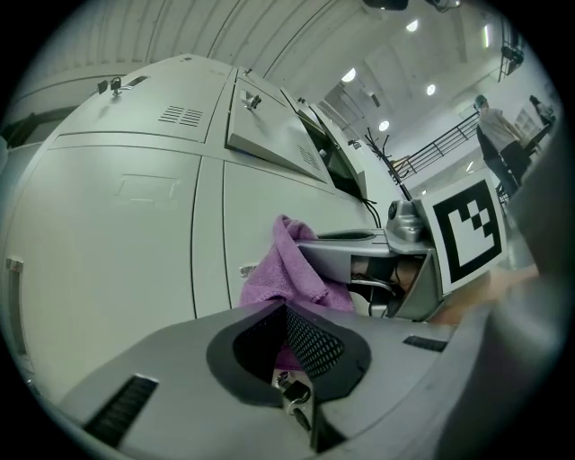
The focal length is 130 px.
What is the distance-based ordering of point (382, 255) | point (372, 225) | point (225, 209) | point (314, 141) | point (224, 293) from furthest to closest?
point (314, 141) > point (372, 225) > point (225, 209) > point (224, 293) > point (382, 255)

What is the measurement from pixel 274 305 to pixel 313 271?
4.3cm

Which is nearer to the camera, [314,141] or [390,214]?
[390,214]

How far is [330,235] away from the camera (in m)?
0.165

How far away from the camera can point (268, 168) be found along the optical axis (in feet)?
0.716

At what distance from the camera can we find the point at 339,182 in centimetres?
41.0

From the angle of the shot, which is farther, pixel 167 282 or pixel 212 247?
pixel 212 247

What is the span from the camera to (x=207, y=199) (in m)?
0.136

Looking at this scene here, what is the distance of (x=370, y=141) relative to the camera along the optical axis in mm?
1259

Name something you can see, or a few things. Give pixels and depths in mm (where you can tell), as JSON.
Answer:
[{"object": "door", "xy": [118, 225]}, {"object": "person", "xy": [493, 121]}, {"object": "cloth", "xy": [290, 267], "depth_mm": 120}]

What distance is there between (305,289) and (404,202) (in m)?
0.123

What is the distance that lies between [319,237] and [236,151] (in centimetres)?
18.3

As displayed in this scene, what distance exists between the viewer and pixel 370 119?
331.9cm

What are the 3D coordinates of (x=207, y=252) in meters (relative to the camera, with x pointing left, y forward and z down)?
(0.077, 0.116, 0.021)

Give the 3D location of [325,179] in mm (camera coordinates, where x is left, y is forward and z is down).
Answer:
(-99, 340, -133)

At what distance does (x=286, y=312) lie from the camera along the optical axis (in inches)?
3.74

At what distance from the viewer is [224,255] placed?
0.125 meters

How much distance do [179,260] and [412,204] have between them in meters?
0.219
